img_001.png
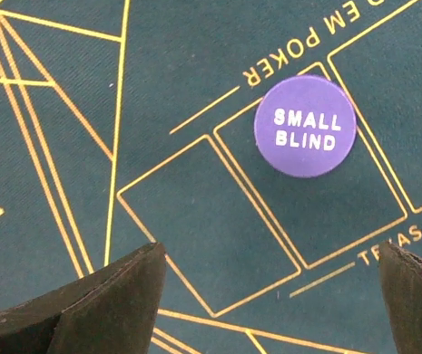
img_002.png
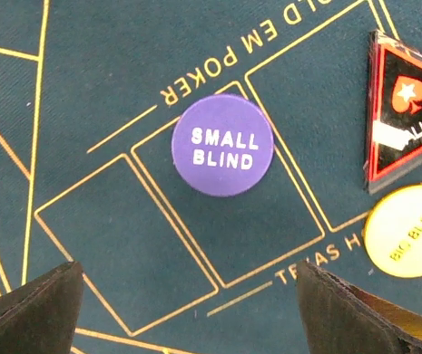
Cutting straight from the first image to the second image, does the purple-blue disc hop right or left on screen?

left

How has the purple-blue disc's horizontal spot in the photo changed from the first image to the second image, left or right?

left

